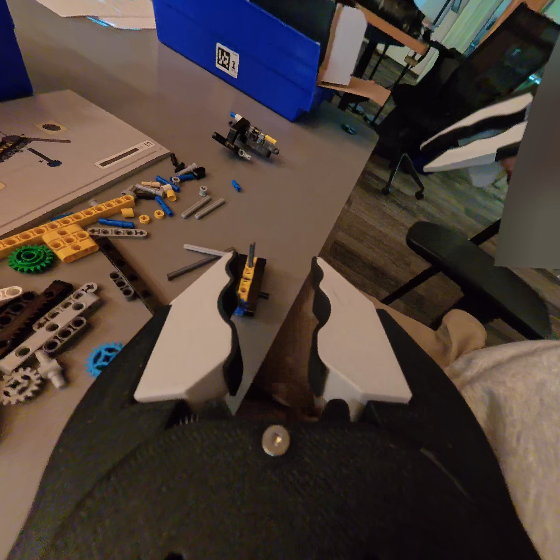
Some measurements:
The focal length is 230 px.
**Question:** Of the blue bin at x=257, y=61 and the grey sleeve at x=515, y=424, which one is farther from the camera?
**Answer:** the blue bin

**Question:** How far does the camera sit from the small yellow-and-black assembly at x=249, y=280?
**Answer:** 18.9cm

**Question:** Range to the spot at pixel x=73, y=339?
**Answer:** 14.1cm

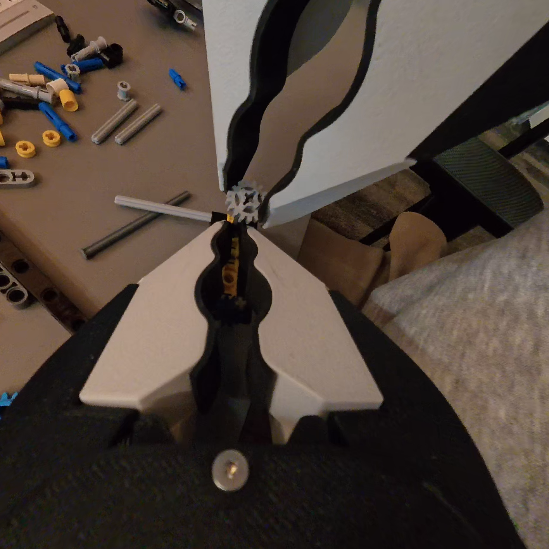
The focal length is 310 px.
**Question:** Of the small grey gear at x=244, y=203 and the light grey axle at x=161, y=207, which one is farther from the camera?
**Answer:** the light grey axle

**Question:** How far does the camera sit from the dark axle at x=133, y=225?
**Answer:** 14.1cm

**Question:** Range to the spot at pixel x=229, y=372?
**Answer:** 14.4cm

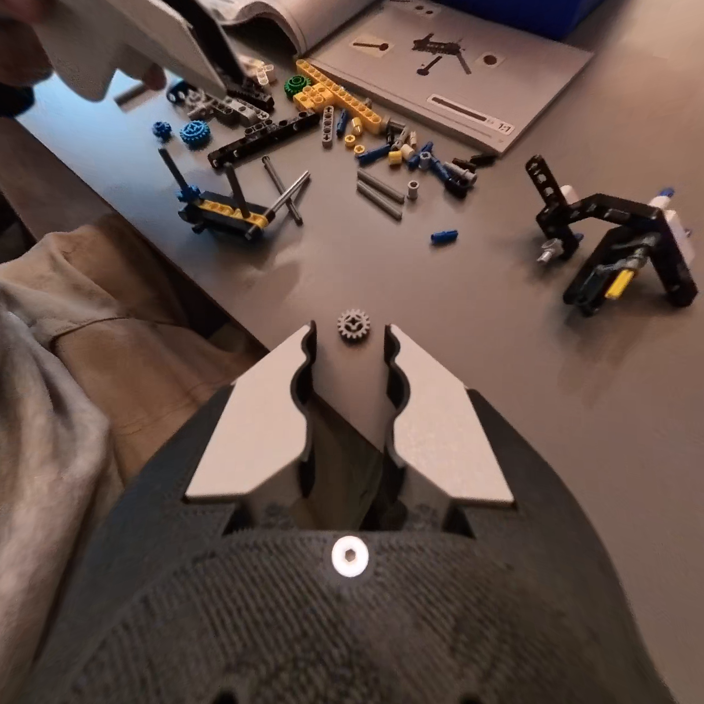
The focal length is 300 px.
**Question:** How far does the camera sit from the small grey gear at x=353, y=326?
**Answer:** 15.5cm

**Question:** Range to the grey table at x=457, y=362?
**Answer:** 15.1cm

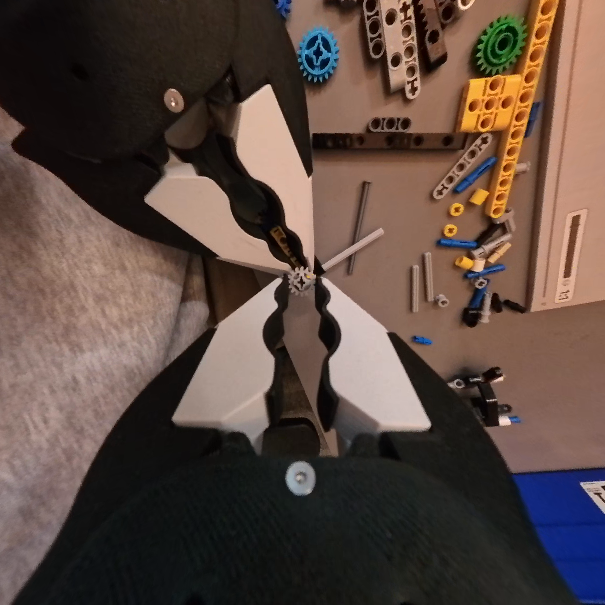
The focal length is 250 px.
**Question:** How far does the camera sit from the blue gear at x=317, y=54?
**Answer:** 13.3cm

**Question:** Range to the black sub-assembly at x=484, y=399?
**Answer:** 21.0cm

